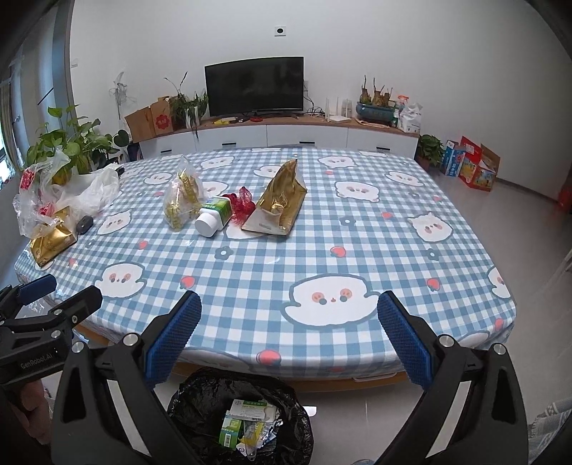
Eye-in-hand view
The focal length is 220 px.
Between the black-lined bin near (239, 419) and the white pill bottle near (214, 215), which is nearer the lens? -> white pill bottle
What's the z-distance of the red crumpled wrapper near (242, 204) from the camera (meters)? Number only. -> 0.386
which one closer to camera, the spot at (275, 233) or the spot at (252, 364)? -> spot at (252, 364)
In this picture, how far from the camera is the gold foil pouch near (281, 200) (meters)? Number only. -> 0.377
Report the depth value at the spot at (333, 132). Answer in meters. Number only. -> 1.413
Along the viewing direction, how far away is the spot at (213, 117) (meters)? Number only. -> 1.525
Could you estimate how far the spot at (302, 285) is from the camera (meters)? Number only. -> 0.284
